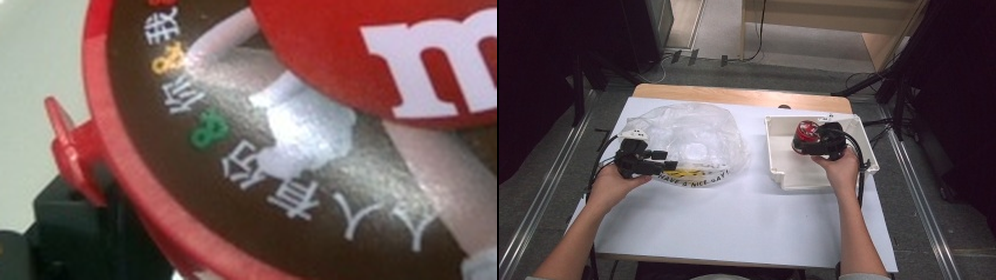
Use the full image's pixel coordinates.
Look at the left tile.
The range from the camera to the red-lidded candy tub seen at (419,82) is 6.3 centimetres.
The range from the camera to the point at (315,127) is 6.2 centimetres.
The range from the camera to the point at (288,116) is 6.3 centimetres.
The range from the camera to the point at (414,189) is 5.6 centimetres.
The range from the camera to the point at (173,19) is 7.2 centimetres.
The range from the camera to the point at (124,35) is 7.2 centimetres.
